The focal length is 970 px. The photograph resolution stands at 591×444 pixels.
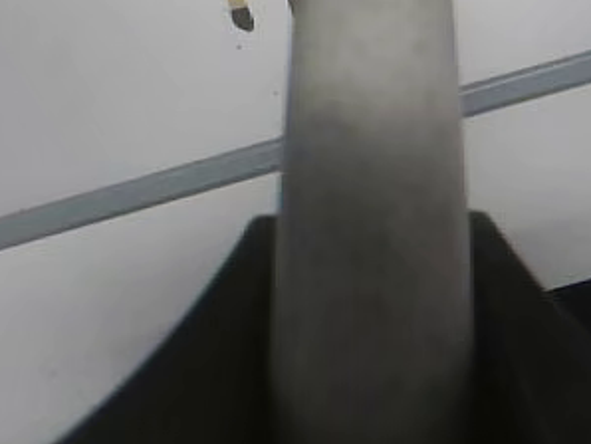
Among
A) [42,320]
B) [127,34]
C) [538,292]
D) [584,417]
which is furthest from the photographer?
[42,320]

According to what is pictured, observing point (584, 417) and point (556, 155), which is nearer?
point (584, 417)

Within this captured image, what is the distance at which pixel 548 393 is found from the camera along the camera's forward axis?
80 mm

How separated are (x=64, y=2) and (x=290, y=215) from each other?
0.201 m

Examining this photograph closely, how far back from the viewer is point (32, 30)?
0.271 metres

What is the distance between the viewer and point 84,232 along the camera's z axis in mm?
289

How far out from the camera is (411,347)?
0.083m

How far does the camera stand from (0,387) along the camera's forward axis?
0.985 feet

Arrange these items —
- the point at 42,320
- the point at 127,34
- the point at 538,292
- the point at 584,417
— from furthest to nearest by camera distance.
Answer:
the point at 42,320 → the point at 127,34 → the point at 538,292 → the point at 584,417

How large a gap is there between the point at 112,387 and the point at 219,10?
11.4cm

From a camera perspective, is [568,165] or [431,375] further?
[568,165]

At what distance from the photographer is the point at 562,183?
270mm

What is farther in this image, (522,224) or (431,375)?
(522,224)

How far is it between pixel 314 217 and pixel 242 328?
1.4cm

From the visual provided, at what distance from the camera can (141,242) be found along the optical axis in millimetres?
287

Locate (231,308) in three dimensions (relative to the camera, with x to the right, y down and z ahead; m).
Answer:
(-0.006, 0.008, 0.097)

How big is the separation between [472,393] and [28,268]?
22.1 cm

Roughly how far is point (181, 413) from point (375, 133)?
1.09 inches

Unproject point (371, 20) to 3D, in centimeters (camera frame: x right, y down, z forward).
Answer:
(0.7, -1.8, 8.8)

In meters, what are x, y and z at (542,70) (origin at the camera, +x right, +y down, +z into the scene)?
(0.068, -0.041, 0.260)

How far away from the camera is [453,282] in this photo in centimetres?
8.7

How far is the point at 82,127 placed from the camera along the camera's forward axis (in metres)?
0.276

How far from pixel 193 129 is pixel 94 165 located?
0.030m
